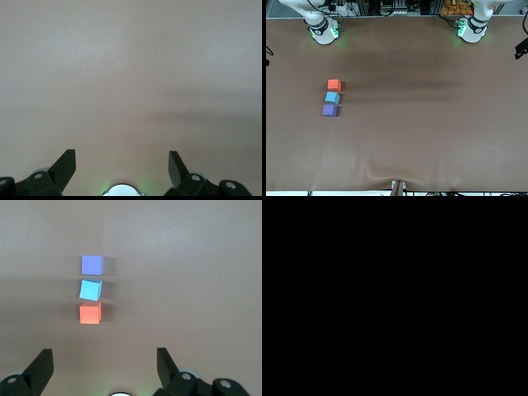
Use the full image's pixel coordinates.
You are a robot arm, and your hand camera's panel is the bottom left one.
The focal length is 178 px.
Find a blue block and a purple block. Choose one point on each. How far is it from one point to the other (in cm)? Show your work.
Blue block: at (91, 290), depth ≈ 57.5 cm
Purple block: at (92, 264), depth ≈ 56.1 cm
Offset across the image ≈ 8.0 cm
Depth offset = 57.5 - 56.1 = 1.4 cm
Straight-line distance = √(offset across the image² + depth offset²) = √(8.0² + 1.4²) = 8.1 cm
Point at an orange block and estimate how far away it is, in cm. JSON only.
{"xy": [91, 313], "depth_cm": 58.9}
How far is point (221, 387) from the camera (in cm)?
9.2
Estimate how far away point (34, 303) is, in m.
0.67
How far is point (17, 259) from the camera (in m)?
0.64
